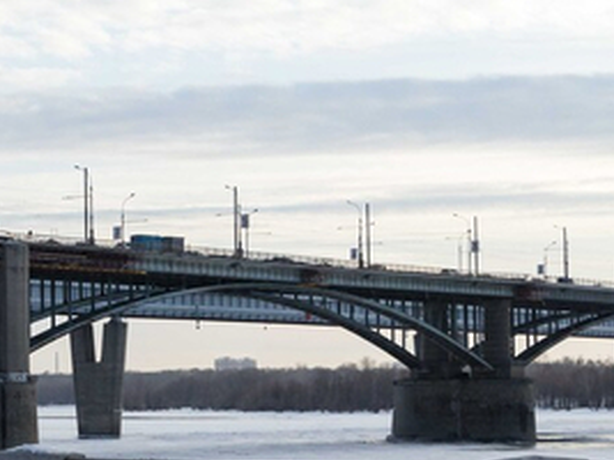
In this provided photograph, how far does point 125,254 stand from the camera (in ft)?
202

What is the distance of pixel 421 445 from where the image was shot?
78001 millimetres

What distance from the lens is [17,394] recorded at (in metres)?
55.8

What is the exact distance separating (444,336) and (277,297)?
9831 millimetres

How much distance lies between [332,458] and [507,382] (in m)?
25.7

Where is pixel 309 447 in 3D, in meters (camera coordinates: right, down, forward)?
(0.09, 8.87, 68.31)

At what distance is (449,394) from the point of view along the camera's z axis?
262 feet

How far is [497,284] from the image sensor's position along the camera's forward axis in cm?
7969

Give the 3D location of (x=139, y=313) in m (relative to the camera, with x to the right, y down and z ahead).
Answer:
(-7.71, 3.86, 76.65)

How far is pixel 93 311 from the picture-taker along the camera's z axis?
204 ft

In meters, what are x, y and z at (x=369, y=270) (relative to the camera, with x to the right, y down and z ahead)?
(2.68, 1.74, 72.41)

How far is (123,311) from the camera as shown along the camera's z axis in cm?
6390

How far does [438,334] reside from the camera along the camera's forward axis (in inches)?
3005

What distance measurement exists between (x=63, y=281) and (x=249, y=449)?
10.3 meters

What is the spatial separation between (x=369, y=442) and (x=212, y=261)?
15.0m

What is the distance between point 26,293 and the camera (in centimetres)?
5742
